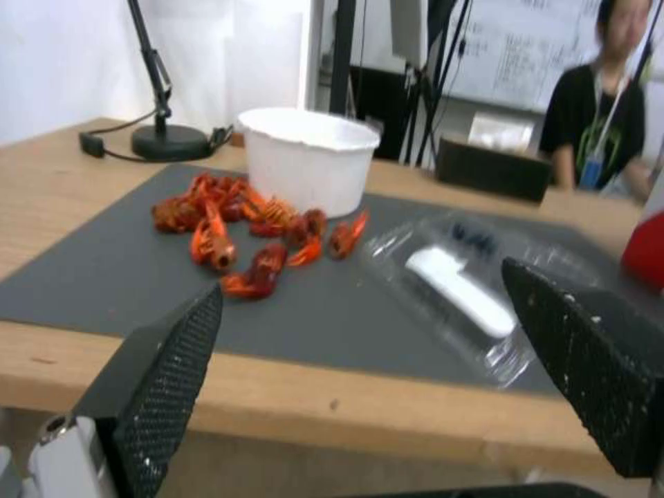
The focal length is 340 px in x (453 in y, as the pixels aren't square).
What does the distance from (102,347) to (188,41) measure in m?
0.661

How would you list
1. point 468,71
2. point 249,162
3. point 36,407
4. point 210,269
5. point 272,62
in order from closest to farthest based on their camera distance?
point 36,407 < point 210,269 < point 249,162 < point 272,62 < point 468,71

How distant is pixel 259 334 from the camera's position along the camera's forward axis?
0.986 feet

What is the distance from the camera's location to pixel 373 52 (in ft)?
8.300

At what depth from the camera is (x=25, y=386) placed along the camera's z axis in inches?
9.41

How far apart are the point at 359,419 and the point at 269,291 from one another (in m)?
0.141

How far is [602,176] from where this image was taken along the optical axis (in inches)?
70.16

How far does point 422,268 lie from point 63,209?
0.457 m

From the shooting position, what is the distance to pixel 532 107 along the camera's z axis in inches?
97.32

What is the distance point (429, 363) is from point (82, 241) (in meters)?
0.388

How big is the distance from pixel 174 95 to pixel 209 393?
0.713 m

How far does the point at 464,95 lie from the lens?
2.430m

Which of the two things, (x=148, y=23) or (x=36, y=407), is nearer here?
(x=36, y=407)

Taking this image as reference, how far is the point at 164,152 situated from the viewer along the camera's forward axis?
2.044 feet

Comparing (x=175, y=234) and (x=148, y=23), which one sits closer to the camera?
(x=175, y=234)

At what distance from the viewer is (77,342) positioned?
0.877ft

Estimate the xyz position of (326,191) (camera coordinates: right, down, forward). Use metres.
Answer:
(-0.001, -0.065, 0.484)

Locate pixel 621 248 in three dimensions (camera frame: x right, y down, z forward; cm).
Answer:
(52.5, -0.5, 58.8)

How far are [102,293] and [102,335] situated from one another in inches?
2.12

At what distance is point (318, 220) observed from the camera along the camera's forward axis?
0.461 metres

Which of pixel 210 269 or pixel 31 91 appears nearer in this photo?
pixel 210 269

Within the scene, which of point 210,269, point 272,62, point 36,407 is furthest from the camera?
point 272,62

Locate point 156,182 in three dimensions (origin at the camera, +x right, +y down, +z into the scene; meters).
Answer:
(-0.275, -0.084, 0.542)
